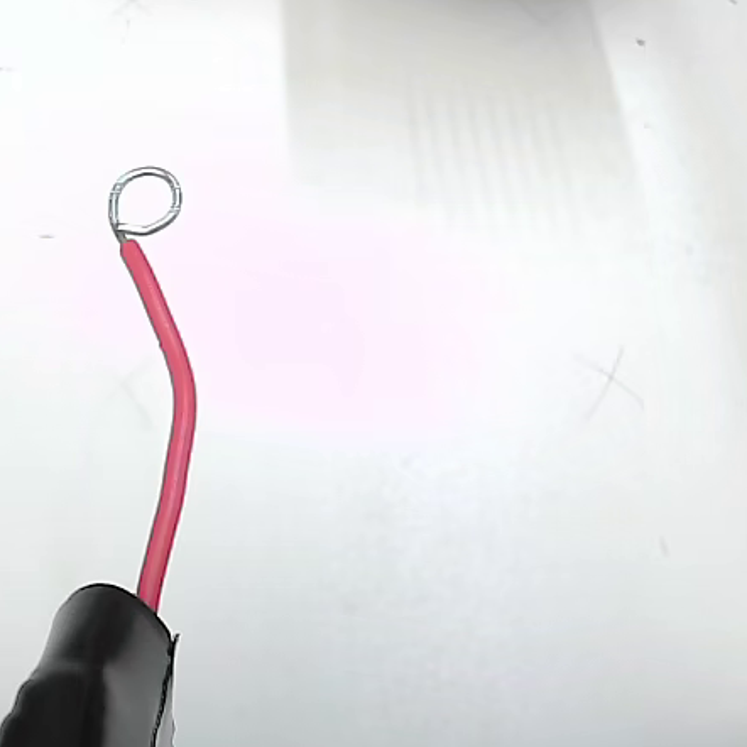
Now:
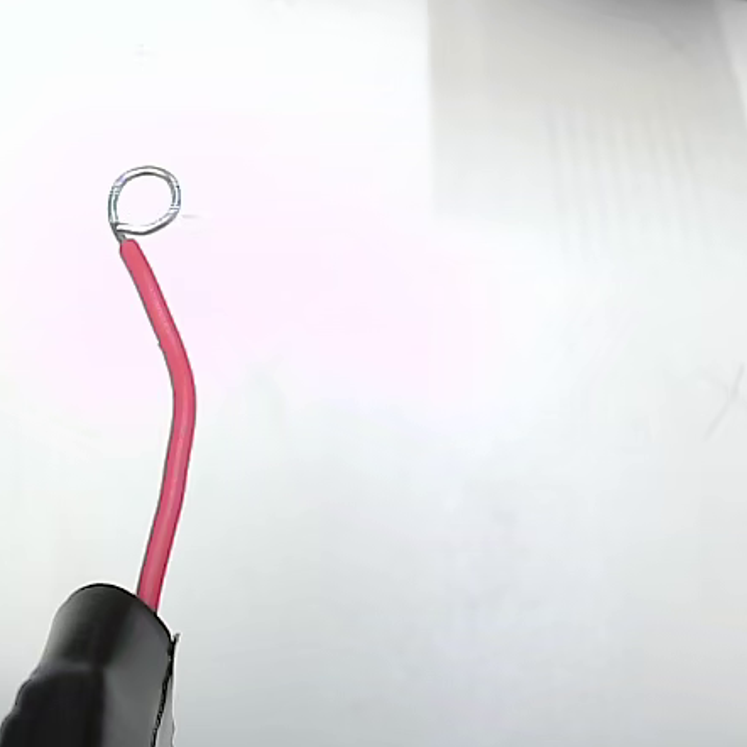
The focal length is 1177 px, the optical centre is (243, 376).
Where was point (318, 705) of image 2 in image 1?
[194, 710]
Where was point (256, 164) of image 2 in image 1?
[111, 172]
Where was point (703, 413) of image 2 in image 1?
[578, 396]
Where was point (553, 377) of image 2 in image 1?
[418, 368]
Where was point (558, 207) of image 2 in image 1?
[419, 195]
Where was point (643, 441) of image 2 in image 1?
[514, 428]
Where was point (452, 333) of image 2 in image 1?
[311, 330]
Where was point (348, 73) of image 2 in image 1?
[203, 74]
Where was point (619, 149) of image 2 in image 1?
[482, 132]
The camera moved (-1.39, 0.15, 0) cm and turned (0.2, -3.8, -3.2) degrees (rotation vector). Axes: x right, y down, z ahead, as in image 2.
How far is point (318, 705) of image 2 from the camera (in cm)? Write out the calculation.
Same point in image 1: (194, 710)
Lens distortion: too large to triangulate
Depth by eye ≈ 22.6 cm
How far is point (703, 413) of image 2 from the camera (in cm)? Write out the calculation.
Same point in image 1: (578, 396)
Lens distortion: too large to triangulate
Depth by eye ≈ 24.7 cm
